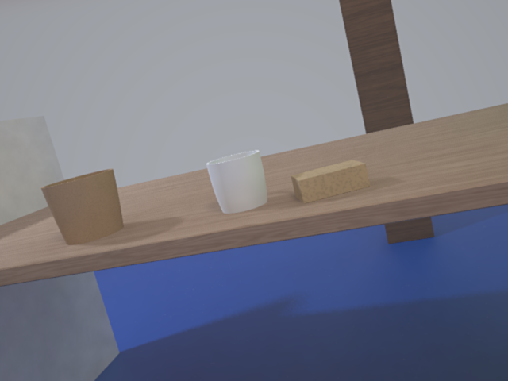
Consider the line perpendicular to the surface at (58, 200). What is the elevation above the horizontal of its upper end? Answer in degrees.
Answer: 5 deg.
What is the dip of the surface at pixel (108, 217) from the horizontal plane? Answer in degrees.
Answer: 83 deg.
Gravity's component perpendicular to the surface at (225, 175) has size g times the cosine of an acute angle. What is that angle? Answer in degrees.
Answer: 89 deg.
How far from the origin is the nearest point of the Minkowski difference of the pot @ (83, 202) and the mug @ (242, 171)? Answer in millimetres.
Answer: 183 millimeters.
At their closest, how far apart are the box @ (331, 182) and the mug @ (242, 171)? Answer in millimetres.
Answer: 45 millimeters.
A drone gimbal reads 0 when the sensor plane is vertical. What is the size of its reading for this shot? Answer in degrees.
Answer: 10 deg.
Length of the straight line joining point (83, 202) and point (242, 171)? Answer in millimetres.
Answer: 279 millimeters.
